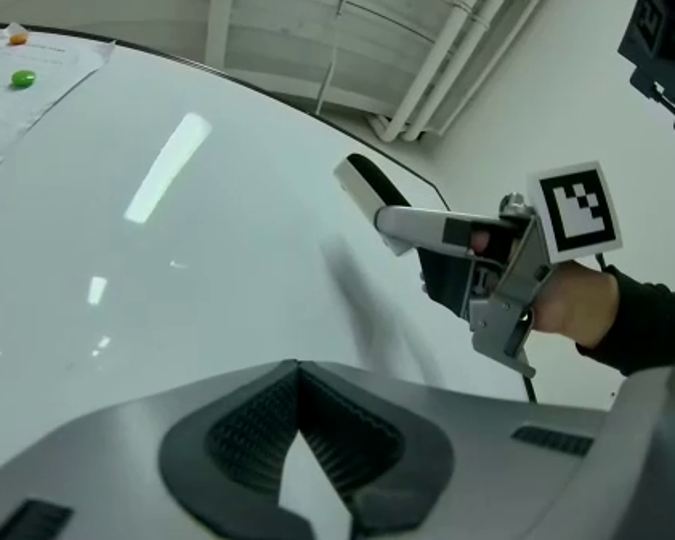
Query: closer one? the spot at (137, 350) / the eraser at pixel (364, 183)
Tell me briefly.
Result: The spot at (137, 350) is closer to the camera.
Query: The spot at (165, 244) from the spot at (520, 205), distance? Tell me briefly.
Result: That's roughly 27.2 cm.
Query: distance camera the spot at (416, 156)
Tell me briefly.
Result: Estimated at 171.0 cm.
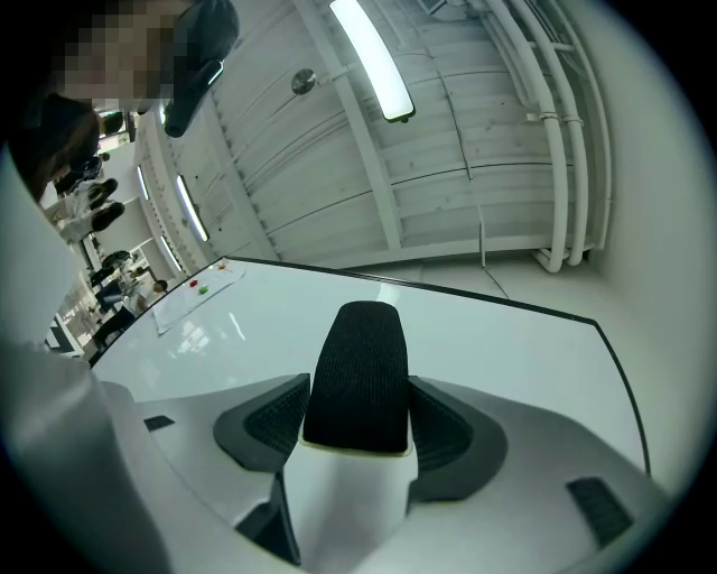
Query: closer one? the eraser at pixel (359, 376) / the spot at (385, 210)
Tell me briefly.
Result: The eraser at pixel (359, 376) is closer to the camera.
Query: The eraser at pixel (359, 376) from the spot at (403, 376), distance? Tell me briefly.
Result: That's roughly 2.9 cm.
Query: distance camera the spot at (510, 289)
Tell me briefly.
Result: Estimated at 83.9 cm.
